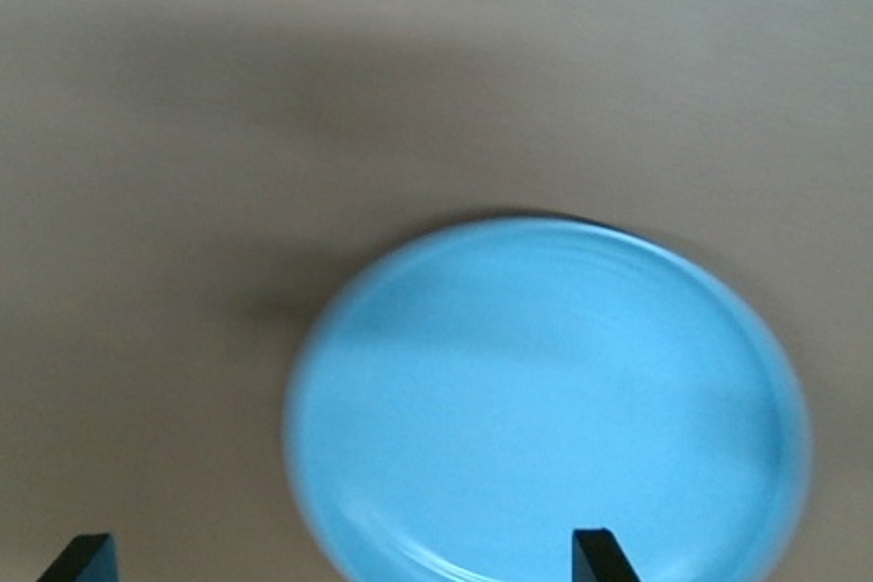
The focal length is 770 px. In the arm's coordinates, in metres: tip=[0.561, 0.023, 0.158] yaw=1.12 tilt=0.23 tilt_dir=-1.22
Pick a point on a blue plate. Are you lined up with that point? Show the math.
Blue plate: at (523, 381)
Spot straight below the gripper: (427, 307)
Gap right in the picture ≈ 0.039 m
Gap up in the picture ≈ -0.031 m
Picture right, in the arm's axes = (cos(yaw), sin(yaw)) = (cos(1.12), sin(1.12)) = (0.436, 0.900)
Picture up, in the arm's axes = (-sin(yaw), cos(yaw)) = (-0.900, 0.436)
Move = gap right × picture right + gap up × picture up = 0.039 × (0.436, 0.900) + (-0.031) × (-0.900, 0.436) = (0.045, 0.022) m
Goal = tip + move = (0.561, 0.023) + (0.045, 0.022) = (0.606, 0.045) m
Distance to move = √(0.045² + 0.022²) = 0.050 m
Lined up (within 0.02 m)? 0.050 ≥ 0.02, so no
